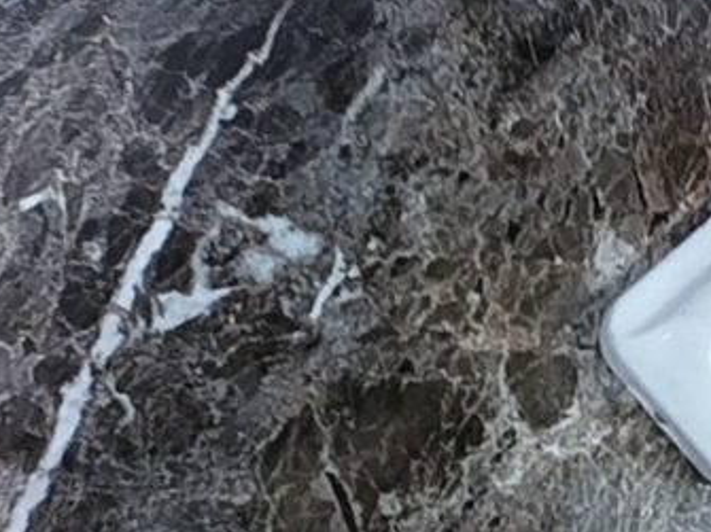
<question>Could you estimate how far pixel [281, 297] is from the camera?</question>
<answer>6.5in</answer>
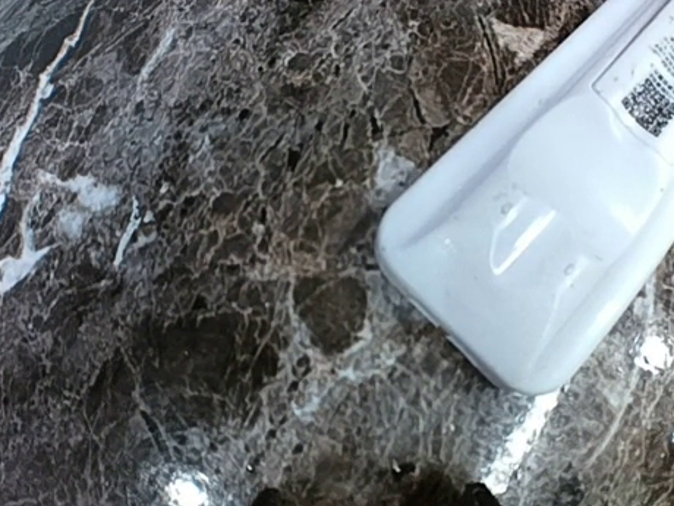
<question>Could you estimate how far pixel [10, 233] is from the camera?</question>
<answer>4.5in</answer>
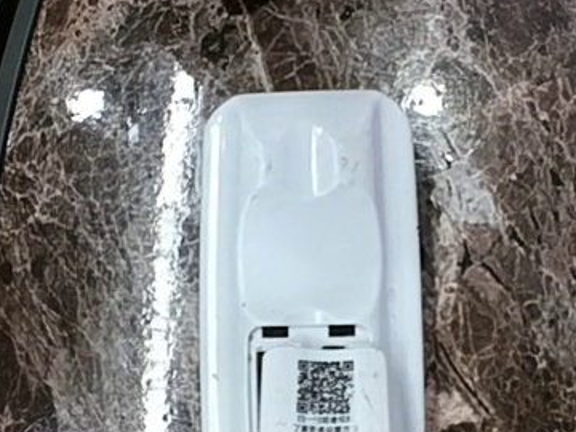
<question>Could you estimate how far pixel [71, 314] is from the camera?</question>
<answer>5.3in</answer>
